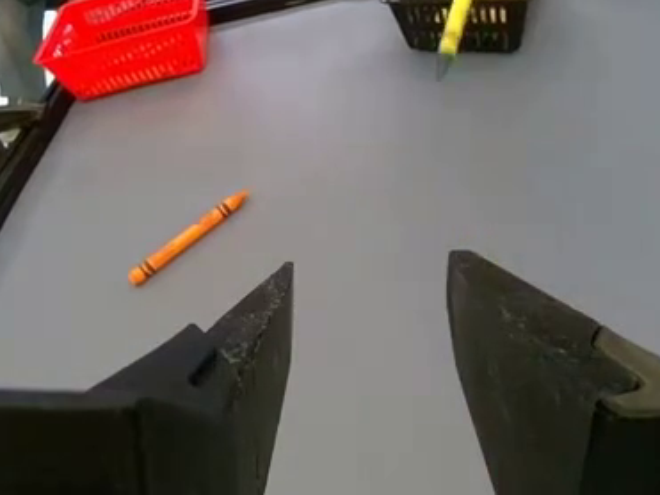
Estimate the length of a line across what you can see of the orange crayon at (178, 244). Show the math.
Real size ≈ 9.2 cm
Opposite edges: (130, 282), (247, 191)
Apparent size = √((247 - 130)² + (282 - 191)²) = 148 px
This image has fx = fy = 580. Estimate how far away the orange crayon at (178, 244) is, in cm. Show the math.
Depth = focal length × real size / apparent size = 580 × 9.2 / 148 = 36.1 cm
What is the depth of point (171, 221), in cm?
38.5
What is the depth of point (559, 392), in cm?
6.3
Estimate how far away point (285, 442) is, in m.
0.254
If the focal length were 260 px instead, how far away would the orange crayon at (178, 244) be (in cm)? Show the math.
Depth = focal length × real size / apparent size = 260 × 9.2 / 148 = 16.2 cm
